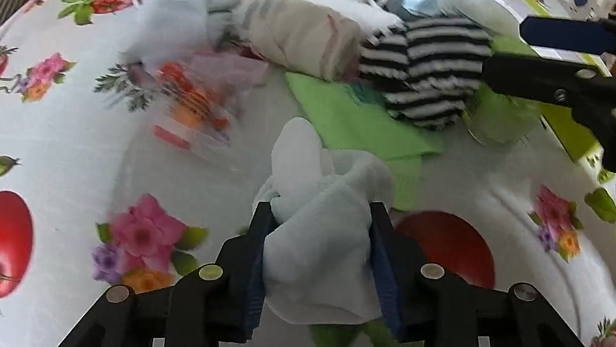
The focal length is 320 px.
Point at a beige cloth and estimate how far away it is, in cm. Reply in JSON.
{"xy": [306, 37], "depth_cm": 18.1}
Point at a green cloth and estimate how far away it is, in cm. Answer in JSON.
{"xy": [349, 117], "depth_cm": 18.0}
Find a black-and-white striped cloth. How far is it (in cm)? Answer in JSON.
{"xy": [426, 65], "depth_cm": 16.9}
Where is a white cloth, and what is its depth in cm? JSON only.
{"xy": [318, 275], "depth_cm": 9.2}
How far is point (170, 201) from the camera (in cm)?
14.0
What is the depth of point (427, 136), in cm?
18.5
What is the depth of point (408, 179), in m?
0.17
